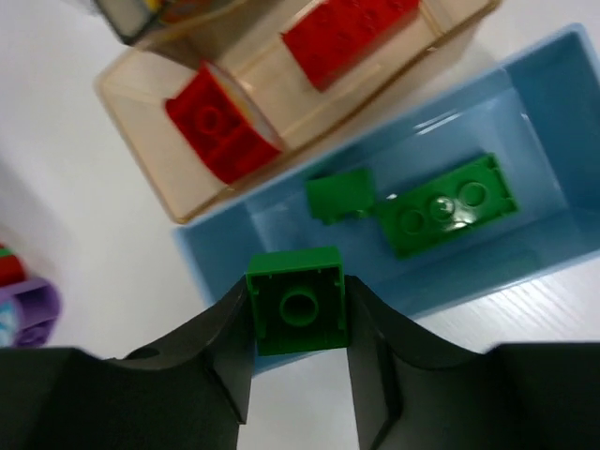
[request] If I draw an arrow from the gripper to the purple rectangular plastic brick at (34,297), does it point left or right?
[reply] Left.
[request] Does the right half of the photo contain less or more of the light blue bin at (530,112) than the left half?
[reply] More.
